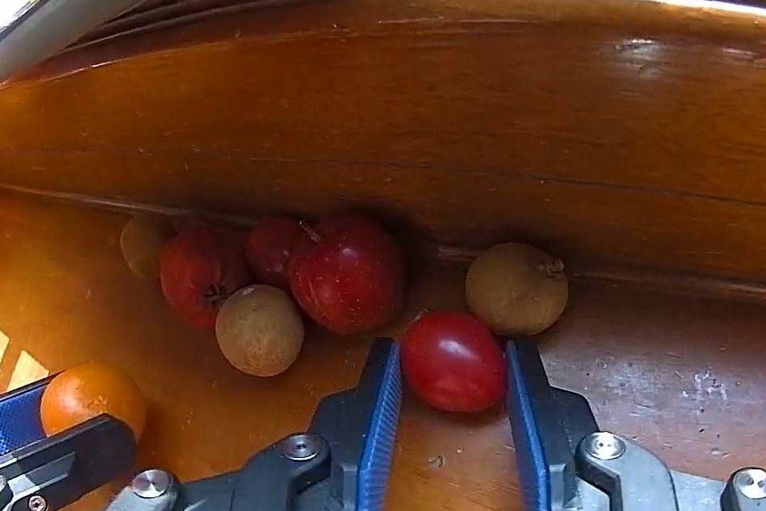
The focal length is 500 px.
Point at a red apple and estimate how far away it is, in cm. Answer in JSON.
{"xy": [343, 269], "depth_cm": 12.5}
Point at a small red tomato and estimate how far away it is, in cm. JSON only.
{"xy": [452, 361], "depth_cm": 11.3}
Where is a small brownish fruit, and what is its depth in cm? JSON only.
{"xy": [257, 328], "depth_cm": 12.5}
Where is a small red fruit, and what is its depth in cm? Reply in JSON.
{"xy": [203, 266], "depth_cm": 13.6}
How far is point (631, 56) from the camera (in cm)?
7.3
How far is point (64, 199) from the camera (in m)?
0.21
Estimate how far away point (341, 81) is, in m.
0.10
